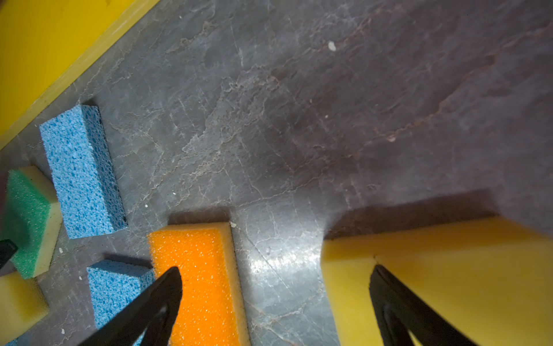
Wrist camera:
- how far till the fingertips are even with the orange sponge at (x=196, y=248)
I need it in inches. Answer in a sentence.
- Moving straight along its axis, the tool tip reaches the level of the orange sponge at (x=196, y=248) after 1.8 in.
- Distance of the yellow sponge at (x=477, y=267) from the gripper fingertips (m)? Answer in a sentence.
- The distance separating the yellow sponge at (x=477, y=267) from the fingertips is 0.092 m.
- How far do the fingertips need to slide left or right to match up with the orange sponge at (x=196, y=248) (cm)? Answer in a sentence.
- Lining my fingers up with the orange sponge at (x=196, y=248) takes a sideways move of 5.6 cm to the left.
